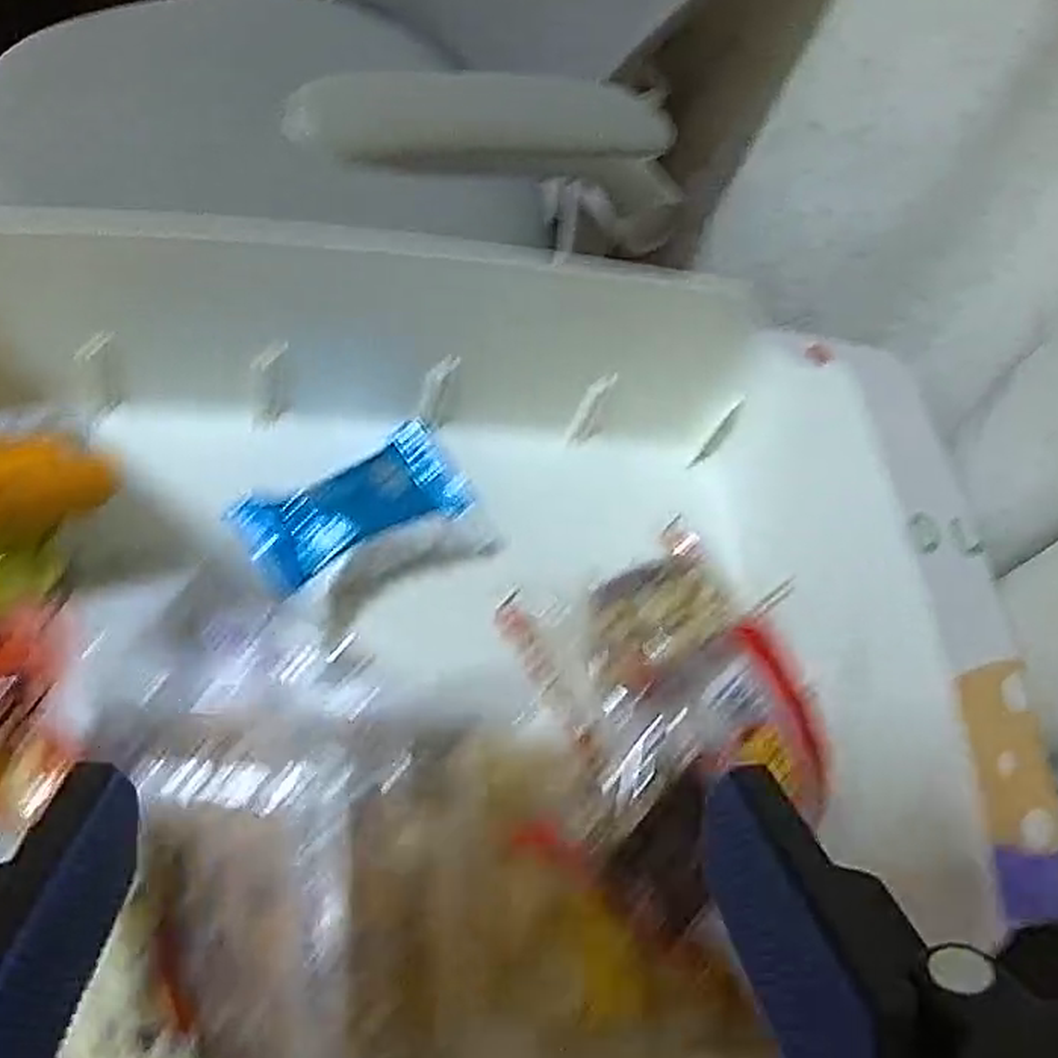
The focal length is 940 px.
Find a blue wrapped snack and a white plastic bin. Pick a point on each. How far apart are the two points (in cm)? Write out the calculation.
Blue wrapped snack: at (351, 509), depth ~ 29.8 cm
White plastic bin: at (295, 317), depth ~ 29.0 cm
Difference in the image plane ~ 6.4 cm
Depth difference = 29.8 - 29.0 = 0.8 cm
Straight-line distance = sqrt(difference in the image plane**2 + depth difference**2) = sqrt(6.4**2 + 0.8**2) = 6.4 cm
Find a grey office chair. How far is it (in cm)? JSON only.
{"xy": [447, 14], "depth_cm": 69.9}
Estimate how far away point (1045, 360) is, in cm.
35.5
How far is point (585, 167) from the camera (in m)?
0.473
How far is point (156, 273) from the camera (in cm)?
26.8
